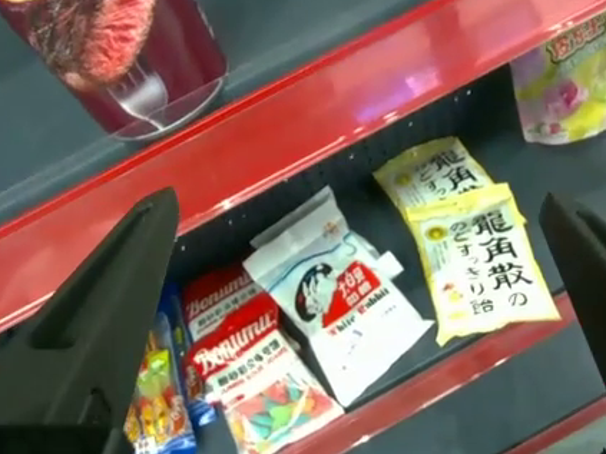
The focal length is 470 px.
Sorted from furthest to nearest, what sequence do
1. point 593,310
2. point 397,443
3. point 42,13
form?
point 397,443, point 42,13, point 593,310

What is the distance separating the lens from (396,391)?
0.51 m

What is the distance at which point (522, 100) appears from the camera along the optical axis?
23.55 inches

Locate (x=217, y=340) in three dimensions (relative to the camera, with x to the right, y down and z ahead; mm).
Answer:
(-102, 136, 566)

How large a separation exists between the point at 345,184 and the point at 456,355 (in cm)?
29.1

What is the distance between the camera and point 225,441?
528 millimetres

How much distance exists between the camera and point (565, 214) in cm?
10.8

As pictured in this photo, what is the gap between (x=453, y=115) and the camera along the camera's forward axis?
66.3 centimetres

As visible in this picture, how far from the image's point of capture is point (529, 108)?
599 millimetres

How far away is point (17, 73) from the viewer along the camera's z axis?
297 mm

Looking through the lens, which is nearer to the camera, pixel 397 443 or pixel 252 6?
pixel 252 6

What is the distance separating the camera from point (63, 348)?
0.08 meters

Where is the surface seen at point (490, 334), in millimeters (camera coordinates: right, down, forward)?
(205, 118, 500)

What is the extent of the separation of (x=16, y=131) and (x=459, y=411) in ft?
2.66

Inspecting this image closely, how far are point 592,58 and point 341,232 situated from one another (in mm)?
376

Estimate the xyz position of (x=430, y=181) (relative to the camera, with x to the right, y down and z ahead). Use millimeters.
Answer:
(173, -61, 626)

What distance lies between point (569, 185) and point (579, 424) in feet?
1.49

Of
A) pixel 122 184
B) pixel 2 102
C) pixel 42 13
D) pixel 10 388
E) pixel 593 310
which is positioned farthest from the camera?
pixel 2 102

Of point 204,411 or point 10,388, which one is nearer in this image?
point 10,388

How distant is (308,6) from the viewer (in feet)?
0.71

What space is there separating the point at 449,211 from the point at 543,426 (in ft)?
1.51

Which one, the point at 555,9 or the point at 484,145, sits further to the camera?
the point at 484,145

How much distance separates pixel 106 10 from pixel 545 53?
54.6 centimetres
